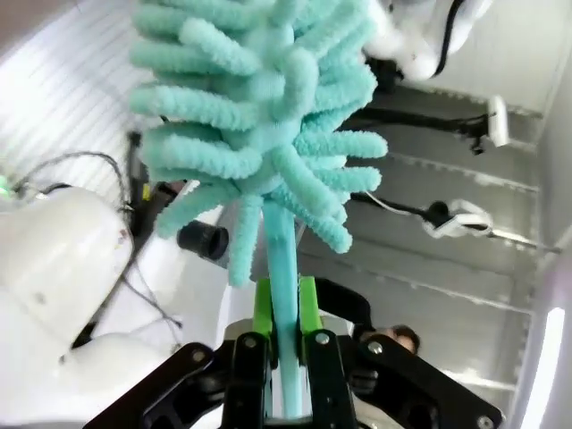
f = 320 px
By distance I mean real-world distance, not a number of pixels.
1. So how far is the point at x=73, y=58 from the point at x=362, y=284?
236 centimeters
2. The point at x=105, y=67 nearer to the lens than the point at x=525, y=397?
Yep
3. From the camera's point of view, is the point at x=73, y=58 or the point at x=362, y=284 farther away?
The point at x=362, y=284
4. Estimate the camera's range to the point at x=407, y=297.
230 centimeters
